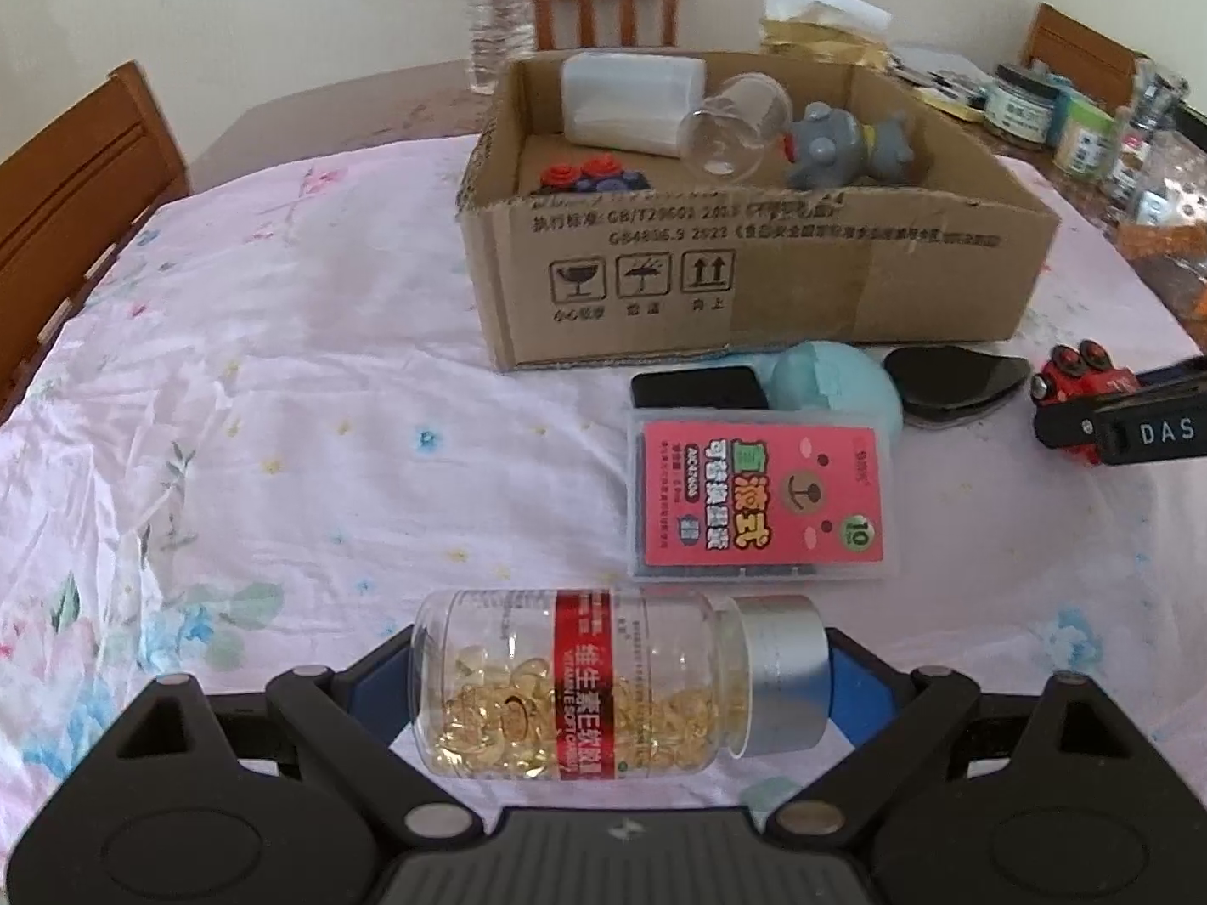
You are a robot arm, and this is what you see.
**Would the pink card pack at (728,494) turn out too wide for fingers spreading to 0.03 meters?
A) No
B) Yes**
B

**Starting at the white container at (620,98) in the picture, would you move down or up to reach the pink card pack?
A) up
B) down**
B

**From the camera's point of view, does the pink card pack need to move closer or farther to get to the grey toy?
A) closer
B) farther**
B

